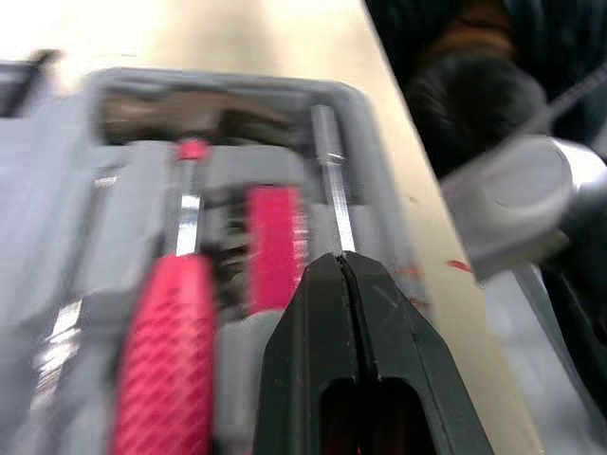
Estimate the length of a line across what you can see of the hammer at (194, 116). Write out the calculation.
True span ≈ 6.9 cm
Opposite edges: (102, 115), (287, 118)
Span in pixels = √((287 - 102)² + (118 - 115)²) = 185 px
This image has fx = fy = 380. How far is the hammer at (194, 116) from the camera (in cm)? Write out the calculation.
Distance = focal length × true span / span in pixels = 380 × 6.9 / 185 = 14.2 cm
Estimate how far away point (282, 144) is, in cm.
14.7
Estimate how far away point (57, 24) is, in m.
0.210
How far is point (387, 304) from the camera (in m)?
0.069
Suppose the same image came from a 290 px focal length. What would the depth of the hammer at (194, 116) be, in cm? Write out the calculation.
Distance = focal length × true span / span in pixels = 290 × 6.9 / 185 = 10.8 cm
